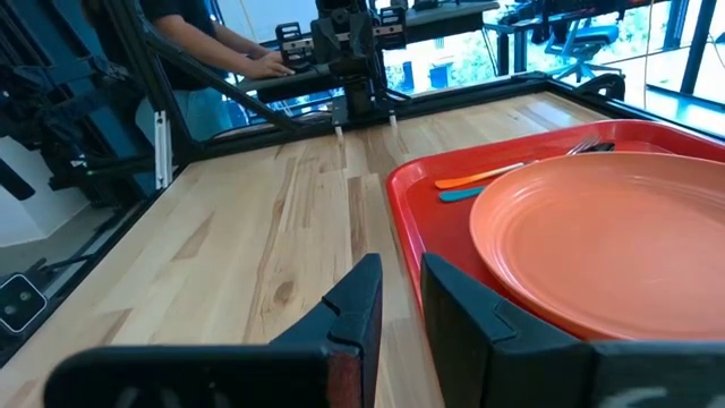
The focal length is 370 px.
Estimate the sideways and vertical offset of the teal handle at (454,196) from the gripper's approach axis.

right by 89 mm, down by 85 mm

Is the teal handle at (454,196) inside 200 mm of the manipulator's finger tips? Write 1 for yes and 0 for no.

0

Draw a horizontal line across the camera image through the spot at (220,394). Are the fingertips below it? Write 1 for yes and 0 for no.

0

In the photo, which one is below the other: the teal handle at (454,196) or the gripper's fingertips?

the gripper's fingertips

